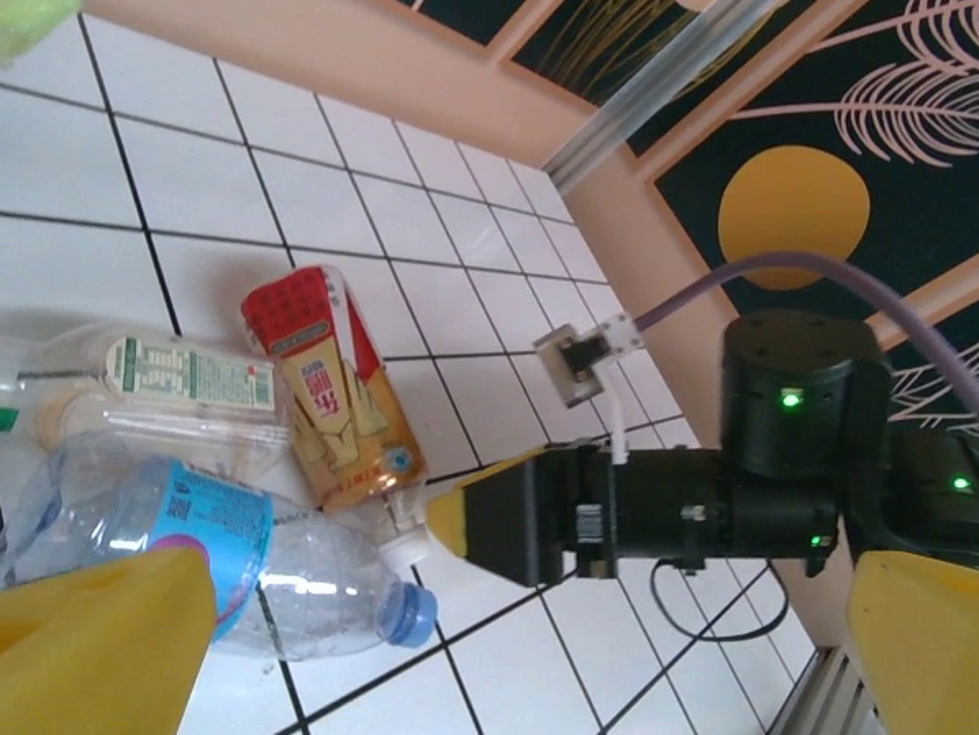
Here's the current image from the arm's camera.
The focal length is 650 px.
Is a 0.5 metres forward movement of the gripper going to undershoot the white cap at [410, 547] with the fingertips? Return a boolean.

false

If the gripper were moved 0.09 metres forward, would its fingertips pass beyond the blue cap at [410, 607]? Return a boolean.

false

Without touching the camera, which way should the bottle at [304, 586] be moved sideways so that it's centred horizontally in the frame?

right

